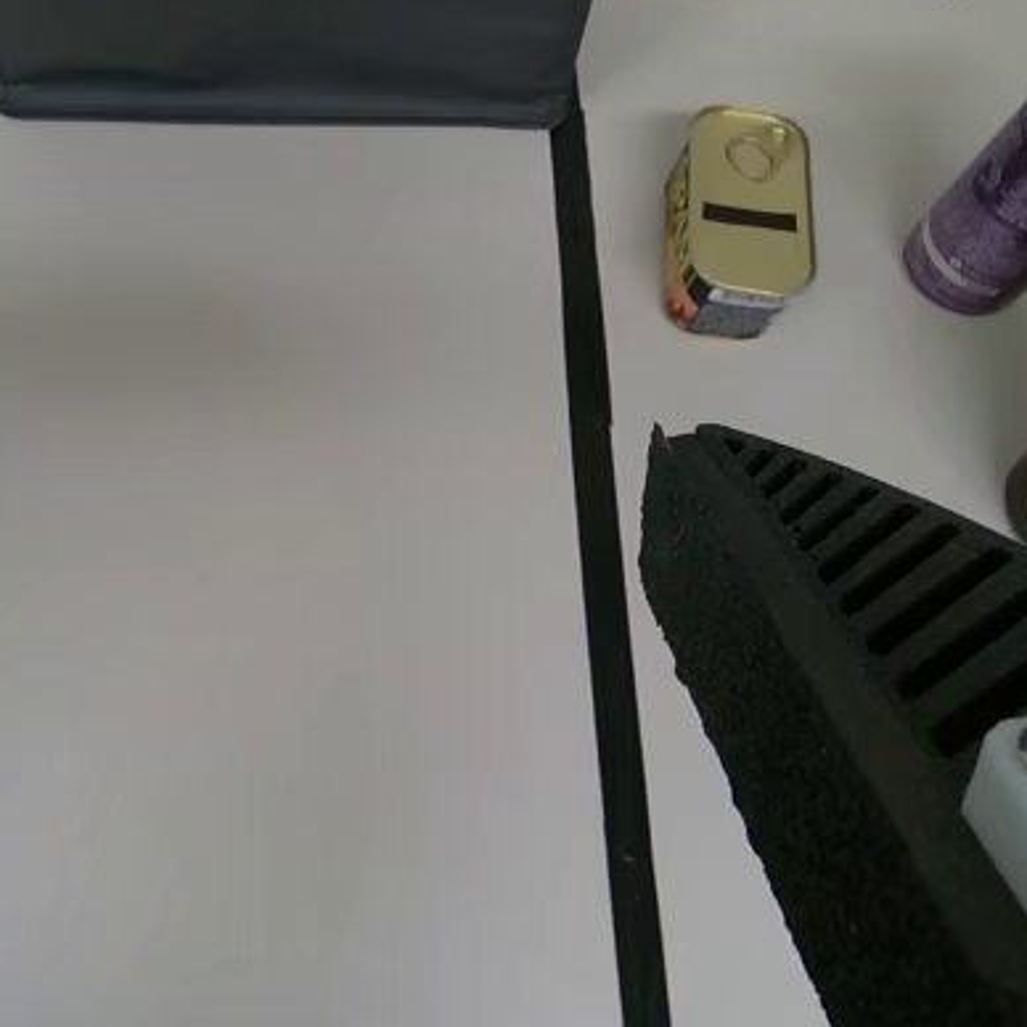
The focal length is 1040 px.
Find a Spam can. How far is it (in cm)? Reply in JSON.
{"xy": [739, 191], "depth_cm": 47.0}
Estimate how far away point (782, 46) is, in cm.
56.8
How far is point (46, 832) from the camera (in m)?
0.394
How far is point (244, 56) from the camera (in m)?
0.503
